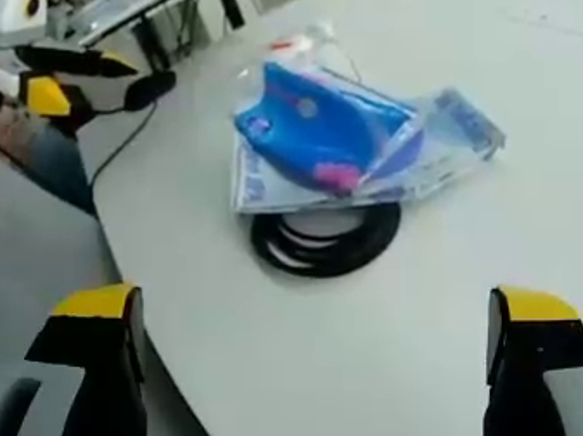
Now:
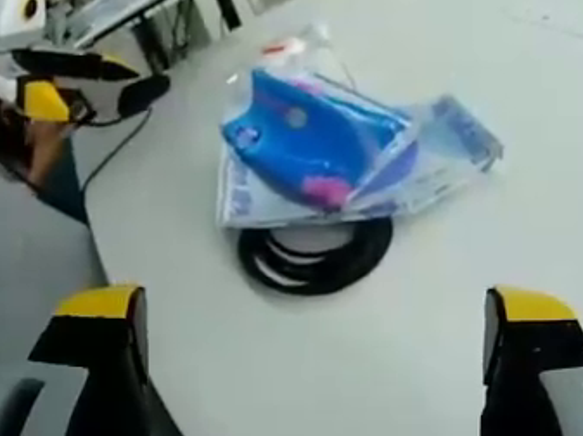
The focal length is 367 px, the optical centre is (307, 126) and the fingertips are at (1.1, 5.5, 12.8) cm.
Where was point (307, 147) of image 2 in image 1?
[317, 137]
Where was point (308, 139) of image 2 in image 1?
[319, 129]
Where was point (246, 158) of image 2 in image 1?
[258, 147]
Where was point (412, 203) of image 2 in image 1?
[419, 188]
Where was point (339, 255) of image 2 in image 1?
[350, 239]
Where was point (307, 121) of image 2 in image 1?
[317, 112]
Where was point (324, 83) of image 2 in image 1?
[332, 77]
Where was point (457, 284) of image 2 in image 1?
[462, 267]
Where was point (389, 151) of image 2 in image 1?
[398, 138]
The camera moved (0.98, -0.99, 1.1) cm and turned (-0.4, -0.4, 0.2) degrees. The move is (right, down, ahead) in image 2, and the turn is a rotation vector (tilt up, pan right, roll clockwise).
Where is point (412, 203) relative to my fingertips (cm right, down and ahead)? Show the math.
Match in image 1: (419, 188)
Lens distortion: small
Without the rotation = (419, 188) rotated by (0.4, 0.4, -0.2) degrees = (422, 185)
Parallax in y = 185 − 203 = -18 px
Pixels from centre = 185 − 126 = 59 px
Depth = (focal length × move down − pixels from centre × move ahead) / parallax = (367 × (-0.99) − 59 × 1.1) / (-18) = (-363.33 − 64.9) / (-18) = -428.23 / (-18) = 23.8 cm
Right of the camera ≈ 7.1 cm
Down from the camera ≈ 5.2 cm
Offset = (right, down, depth) − fingertips = (7.1, 5.2, 23.8) − (1.1, 5.5, 12.8) = (6.0, -0.3, 11.0) cm
Between the fingers? no
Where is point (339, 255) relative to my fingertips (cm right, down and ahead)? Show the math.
Match in image 1: (350, 239)
Lens distortion: too large to triangulate
Depth by eye ≈ 23.5 cm
Right of the camera ≈ 2.2 cm
Down from the camera ≈ 8.7 cm
Offset = (right, down, depth) − fingertips = (2.2, 8.7, 23.5) − (1.1, 5.5, 12.8) = (1.1, 3.2, 10.7) cm
Between the fingers? no
